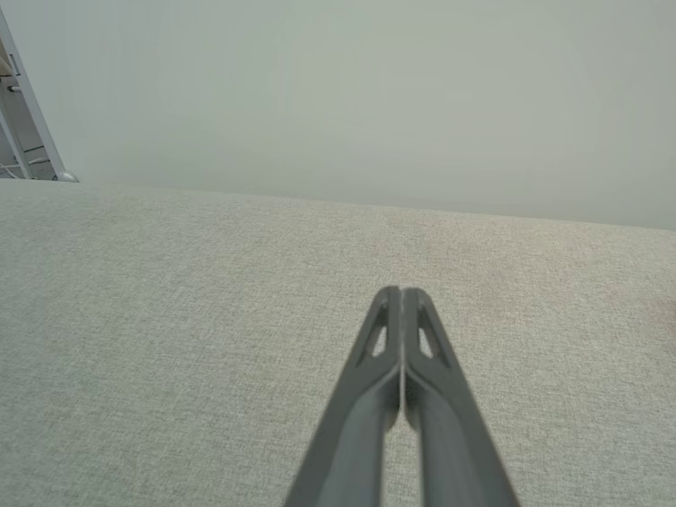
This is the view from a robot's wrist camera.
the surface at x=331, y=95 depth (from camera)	64.3 centimeters
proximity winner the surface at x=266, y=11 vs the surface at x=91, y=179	the surface at x=266, y=11
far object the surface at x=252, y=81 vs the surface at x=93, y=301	the surface at x=252, y=81
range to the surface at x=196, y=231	43.2 centimeters
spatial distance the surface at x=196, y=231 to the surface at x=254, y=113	33.4 centimeters
